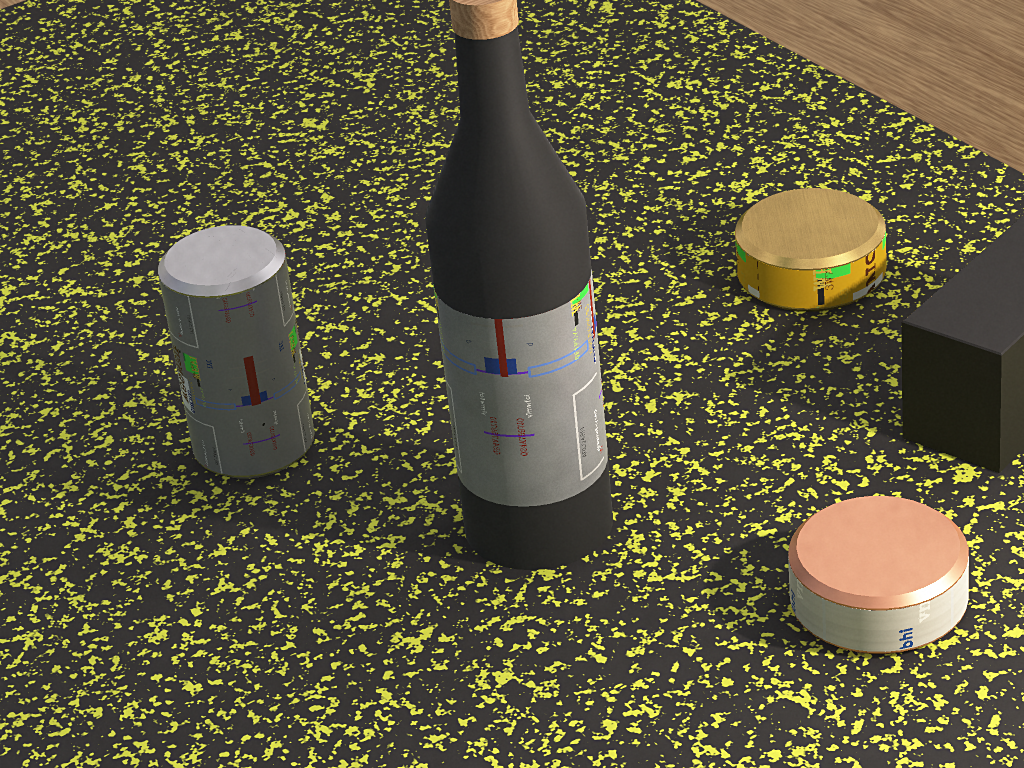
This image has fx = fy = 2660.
1. Judging by depth only, is the spot at pixel (233, 16) nearer to the viewer than the bottle @ (516, 315)?
No
2. Please tell me the depth of the spot at pixel (843, 184) as seen from the camera. Report lengths in metres.
Close to 1.6 m.
3. What's the range from the camera to the can @ (237, 350)? Report lengths in metres.
I'd estimate 1.4 m.
4. Give me the range from the camera to the spot at pixel (898, 666). Report lengths in metres.
Its depth is about 1.2 m.
5. Give the depth of the spot at pixel (824, 19) relative to the camera. Report lengths in metres.
3.3 m, roughly.
